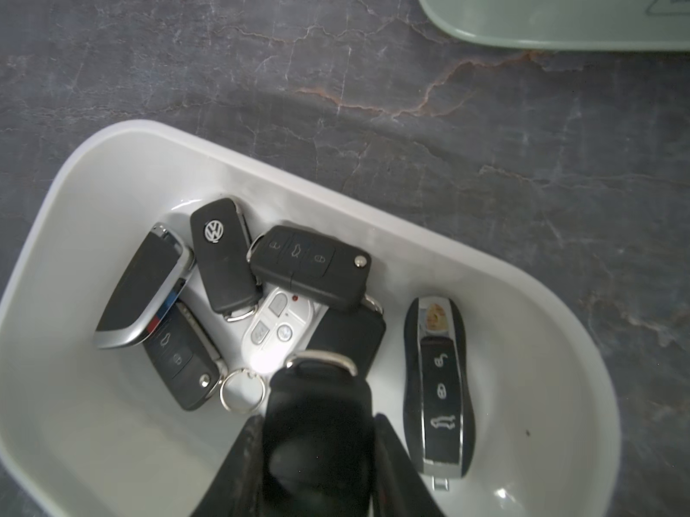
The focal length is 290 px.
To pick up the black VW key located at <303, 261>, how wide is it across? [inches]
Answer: 1.3 in
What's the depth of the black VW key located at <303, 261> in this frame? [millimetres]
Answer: 156 mm
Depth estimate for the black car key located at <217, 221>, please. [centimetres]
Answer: 17.5 cm
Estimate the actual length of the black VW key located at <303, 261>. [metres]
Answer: 0.065 m
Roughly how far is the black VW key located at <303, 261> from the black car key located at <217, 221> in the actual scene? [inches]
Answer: 2.4 in
